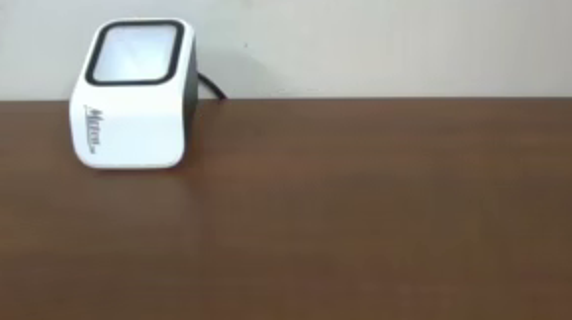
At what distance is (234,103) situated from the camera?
62.5cm

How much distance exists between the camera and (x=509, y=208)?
0.444 meters

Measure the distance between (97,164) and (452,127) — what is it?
300 mm

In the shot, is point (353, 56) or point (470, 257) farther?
point (353, 56)

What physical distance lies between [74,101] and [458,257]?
30.6cm

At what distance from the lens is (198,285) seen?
1.254 feet

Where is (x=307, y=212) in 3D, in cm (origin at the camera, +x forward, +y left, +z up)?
(45.0, -1.5, -3.7)

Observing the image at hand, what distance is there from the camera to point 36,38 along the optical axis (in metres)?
0.624

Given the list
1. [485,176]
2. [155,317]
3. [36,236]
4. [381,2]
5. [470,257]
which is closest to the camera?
[155,317]

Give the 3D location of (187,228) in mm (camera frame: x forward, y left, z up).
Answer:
(437, 68, -47)

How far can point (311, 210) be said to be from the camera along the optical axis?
45.0 centimetres

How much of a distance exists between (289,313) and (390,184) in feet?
0.517

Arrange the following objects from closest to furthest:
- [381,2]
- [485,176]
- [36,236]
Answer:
[36,236]
[485,176]
[381,2]

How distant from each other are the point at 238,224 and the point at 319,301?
95mm

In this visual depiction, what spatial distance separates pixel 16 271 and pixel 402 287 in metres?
0.240

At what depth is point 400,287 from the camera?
0.375m

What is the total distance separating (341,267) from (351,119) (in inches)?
8.57

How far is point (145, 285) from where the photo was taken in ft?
1.259

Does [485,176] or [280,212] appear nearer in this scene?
[280,212]

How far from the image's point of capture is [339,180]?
1.591 feet

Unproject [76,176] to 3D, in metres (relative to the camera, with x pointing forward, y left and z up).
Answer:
(0.506, 0.167, -0.014)

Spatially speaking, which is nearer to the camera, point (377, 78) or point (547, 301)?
point (547, 301)

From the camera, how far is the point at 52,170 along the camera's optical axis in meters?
0.517
